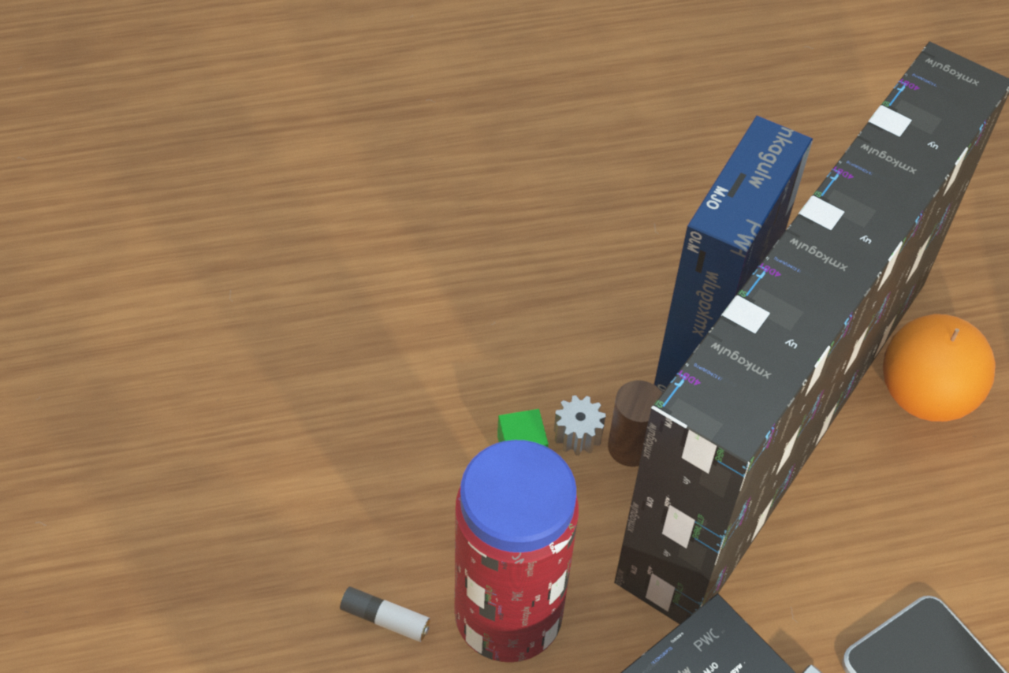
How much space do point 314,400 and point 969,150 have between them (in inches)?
16.32

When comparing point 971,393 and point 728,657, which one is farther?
point 971,393

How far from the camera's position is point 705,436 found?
69.3 centimetres

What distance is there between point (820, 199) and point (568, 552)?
226 mm

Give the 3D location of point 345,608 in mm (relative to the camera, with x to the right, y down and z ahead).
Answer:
(-89, 153, 837)

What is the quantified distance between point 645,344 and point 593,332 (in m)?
0.03

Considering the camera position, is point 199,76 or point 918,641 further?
point 199,76

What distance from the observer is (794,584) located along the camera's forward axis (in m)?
0.86

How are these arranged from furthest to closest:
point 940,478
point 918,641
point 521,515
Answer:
point 940,478
point 918,641
point 521,515

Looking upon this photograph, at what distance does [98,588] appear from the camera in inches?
33.46

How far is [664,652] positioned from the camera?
75.5cm

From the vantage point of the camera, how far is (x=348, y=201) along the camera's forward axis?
3.337ft

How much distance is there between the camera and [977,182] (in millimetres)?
1045

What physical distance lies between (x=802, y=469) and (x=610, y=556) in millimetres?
134

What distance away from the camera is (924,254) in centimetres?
88.7

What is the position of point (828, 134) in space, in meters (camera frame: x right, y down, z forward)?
(0.233, -0.145, 1.066)

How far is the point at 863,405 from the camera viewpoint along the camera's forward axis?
3.072ft
